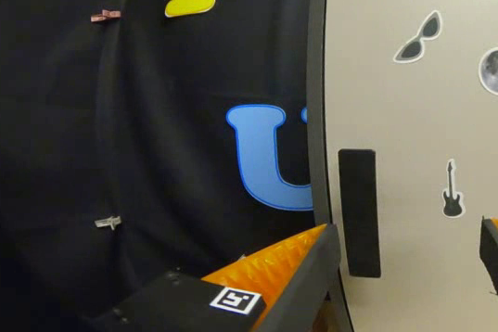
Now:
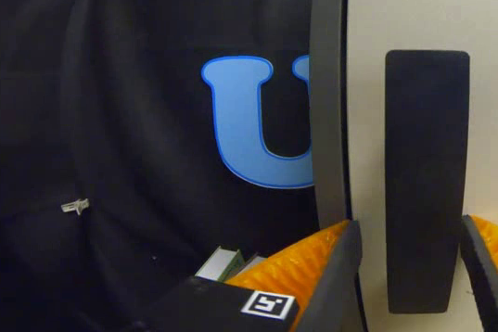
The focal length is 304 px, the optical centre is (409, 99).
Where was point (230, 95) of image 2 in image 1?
[251, 136]
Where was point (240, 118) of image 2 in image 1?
[260, 154]
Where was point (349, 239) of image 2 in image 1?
[324, 242]
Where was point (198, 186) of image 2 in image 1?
[224, 208]
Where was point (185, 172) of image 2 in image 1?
[212, 196]
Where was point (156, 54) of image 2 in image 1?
[185, 98]
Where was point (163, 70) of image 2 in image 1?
[193, 113]
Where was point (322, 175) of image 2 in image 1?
[314, 202]
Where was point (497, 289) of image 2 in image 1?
on the gripper
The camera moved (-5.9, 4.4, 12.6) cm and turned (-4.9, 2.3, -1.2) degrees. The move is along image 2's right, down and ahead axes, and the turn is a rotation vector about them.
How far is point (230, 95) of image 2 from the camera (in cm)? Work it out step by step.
Match in image 1: (251, 136)
Lens distortion: too large to triangulate
Estimated depth ≈ 50.6 cm
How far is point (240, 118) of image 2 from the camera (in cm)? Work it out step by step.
Match in image 1: (260, 154)
Lens distortion: too large to triangulate
Estimated depth ≈ 51.2 cm
